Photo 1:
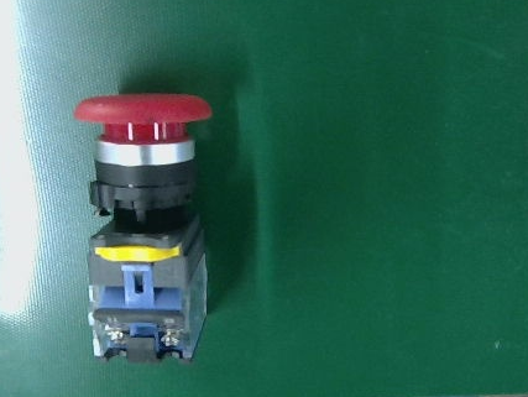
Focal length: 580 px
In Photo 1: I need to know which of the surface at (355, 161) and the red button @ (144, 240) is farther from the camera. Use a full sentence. Between the surface at (355, 161) and the red button @ (144, 240), the one lying at greater depth is the surface at (355, 161).
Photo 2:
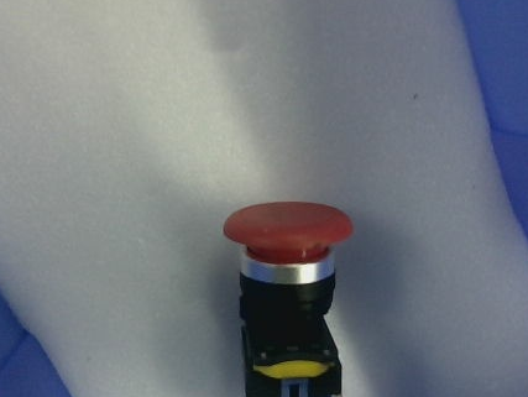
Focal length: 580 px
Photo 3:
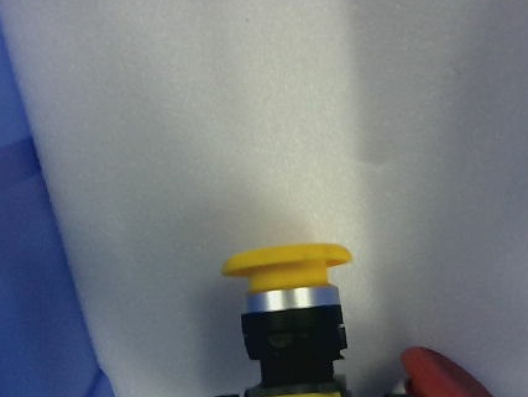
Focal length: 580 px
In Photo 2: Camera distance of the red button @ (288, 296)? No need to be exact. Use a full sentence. The red button @ (288, 296) sits 167 millimeters from the camera.
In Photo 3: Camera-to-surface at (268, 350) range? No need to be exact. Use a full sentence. As far as I can tell, the surface at (268, 350) is 153 millimeters from the camera.
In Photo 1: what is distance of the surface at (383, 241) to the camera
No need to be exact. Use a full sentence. The photo places the surface at (383, 241) at a depth of 192 millimeters.
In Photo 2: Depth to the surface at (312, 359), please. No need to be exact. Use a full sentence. The surface at (312, 359) appears at a camera distance of 166 millimeters.
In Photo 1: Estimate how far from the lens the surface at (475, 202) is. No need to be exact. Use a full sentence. The photo places the surface at (475, 202) at a depth of 189 millimeters.
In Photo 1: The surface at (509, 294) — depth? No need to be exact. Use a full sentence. The photo places the surface at (509, 294) at a depth of 194 millimeters.
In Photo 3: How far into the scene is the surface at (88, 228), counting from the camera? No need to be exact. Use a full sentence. The camera sees the surface at (88, 228) at a depth of 187 millimeters.
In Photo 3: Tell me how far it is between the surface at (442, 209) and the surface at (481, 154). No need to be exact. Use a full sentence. Going straight from the surface at (442, 209) to the surface at (481, 154) covers 21 millimeters.
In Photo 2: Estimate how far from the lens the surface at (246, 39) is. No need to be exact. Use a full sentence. From the lens, the surface at (246, 39) is about 182 millimeters away.
